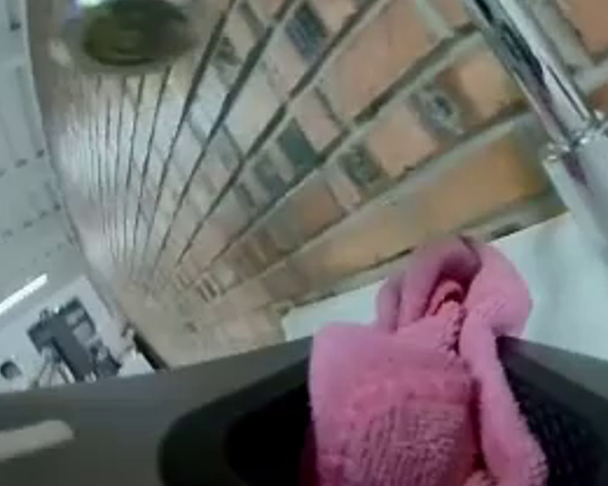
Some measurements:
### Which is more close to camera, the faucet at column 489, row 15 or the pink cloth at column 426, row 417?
the pink cloth

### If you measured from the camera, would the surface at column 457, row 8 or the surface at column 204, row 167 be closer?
the surface at column 457, row 8

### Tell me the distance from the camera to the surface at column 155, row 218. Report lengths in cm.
about 90.5 centimeters

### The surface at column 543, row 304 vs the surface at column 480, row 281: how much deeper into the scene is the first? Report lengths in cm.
about 10.4 centimeters

